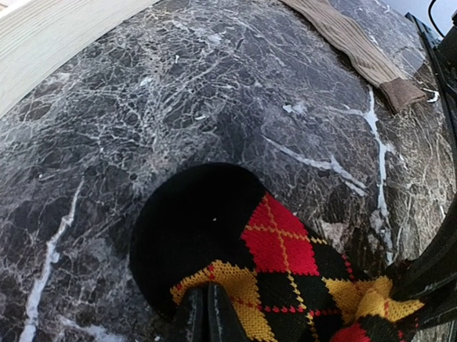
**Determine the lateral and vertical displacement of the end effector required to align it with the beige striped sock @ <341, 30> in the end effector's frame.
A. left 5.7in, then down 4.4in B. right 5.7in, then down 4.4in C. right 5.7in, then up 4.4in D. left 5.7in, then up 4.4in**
C

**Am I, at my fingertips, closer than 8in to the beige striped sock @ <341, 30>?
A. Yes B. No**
B

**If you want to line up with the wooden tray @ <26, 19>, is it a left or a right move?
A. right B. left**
B

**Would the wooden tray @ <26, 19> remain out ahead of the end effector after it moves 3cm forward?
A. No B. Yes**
B

